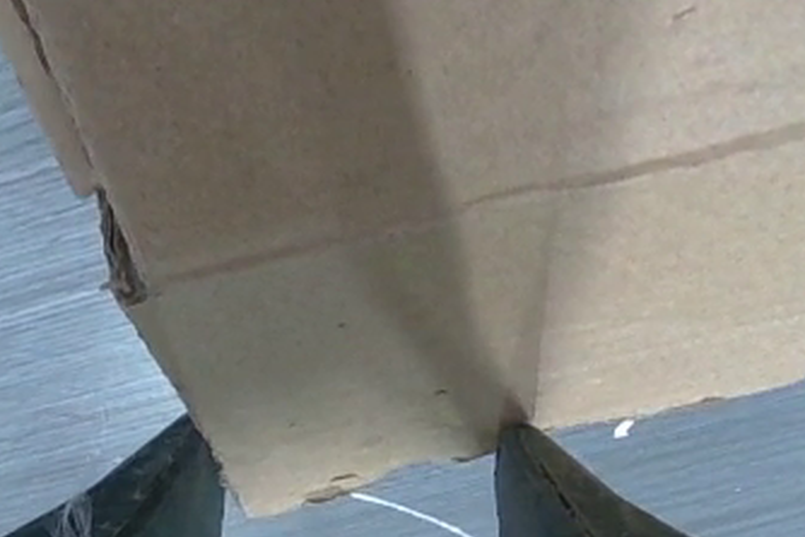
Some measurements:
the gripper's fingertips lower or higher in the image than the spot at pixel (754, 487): higher
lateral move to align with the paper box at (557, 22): right 0.023 m
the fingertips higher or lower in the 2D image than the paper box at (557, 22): lower
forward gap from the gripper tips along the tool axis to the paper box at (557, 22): 0.006 m
